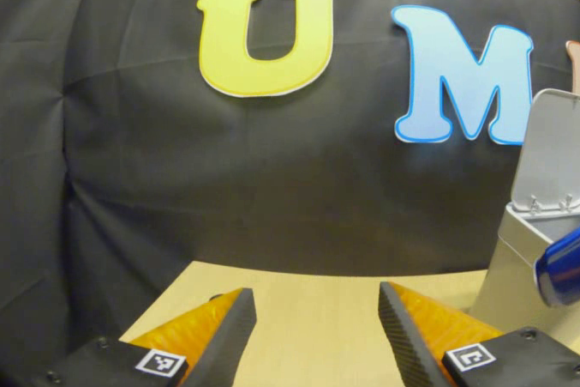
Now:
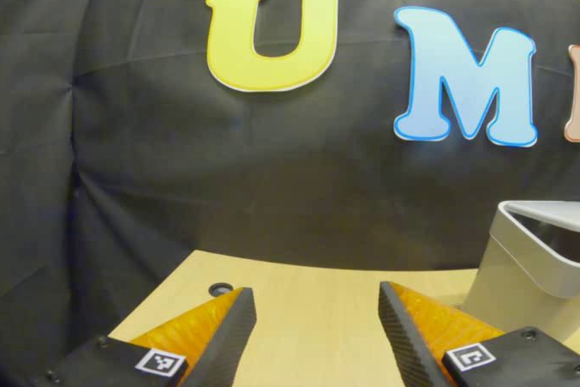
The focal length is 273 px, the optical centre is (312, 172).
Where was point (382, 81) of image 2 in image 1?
[381, 82]
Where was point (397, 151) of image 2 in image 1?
[398, 154]
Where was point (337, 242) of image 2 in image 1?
[340, 249]
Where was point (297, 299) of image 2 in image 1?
[301, 308]
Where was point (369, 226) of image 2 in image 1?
[372, 232]
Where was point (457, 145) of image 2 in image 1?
[460, 146]
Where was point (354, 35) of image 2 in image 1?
[350, 36]
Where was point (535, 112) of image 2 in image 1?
[535, 110]
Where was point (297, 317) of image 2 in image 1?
[302, 327]
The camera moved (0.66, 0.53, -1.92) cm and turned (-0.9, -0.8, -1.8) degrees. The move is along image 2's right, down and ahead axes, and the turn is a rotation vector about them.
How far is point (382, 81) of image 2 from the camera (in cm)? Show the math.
Match in image 1: (381, 82)
Lens distortion: too large to triangulate
Estimated depth ~ 55.2 cm
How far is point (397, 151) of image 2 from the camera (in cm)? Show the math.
Match in image 1: (398, 154)
Lens distortion: small
Corrected for the turn = (398, 154) rotated by (0.9, 0.8, 1.8) degrees = (403, 152)
Parallax in x = 403 - 397 = 6 px, too small to triangulate
Estimated depth ~ 57.6 cm
